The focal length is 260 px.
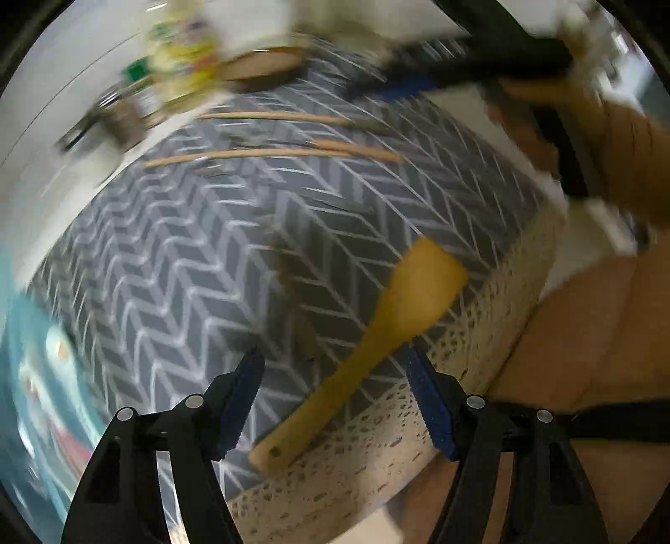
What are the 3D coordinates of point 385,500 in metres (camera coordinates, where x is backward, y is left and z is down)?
(-0.124, -0.034, 0.143)

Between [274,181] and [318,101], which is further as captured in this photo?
[318,101]

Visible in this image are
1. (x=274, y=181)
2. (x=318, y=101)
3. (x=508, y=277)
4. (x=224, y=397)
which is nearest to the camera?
(x=224, y=397)

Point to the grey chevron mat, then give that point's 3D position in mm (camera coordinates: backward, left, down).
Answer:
[176, 260], at (-183, 130, -19)

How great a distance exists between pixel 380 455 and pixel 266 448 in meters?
0.072

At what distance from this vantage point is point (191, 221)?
0.196 meters

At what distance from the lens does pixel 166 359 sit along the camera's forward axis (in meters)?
0.155

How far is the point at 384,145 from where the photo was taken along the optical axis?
9.05 inches

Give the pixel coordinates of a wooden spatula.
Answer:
[373,335]

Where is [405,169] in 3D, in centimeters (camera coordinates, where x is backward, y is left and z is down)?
(-21.8, -6.6, -10.6)

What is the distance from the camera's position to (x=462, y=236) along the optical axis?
0.194 meters

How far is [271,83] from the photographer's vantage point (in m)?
0.260

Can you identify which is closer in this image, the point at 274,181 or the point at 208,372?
the point at 208,372

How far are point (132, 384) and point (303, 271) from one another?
0.546 feet

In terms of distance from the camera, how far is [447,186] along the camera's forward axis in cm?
21.3

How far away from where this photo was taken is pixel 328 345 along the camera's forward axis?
16.3 cm

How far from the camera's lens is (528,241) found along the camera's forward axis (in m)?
0.195

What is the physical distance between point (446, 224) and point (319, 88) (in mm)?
252

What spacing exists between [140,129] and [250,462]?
1.332ft
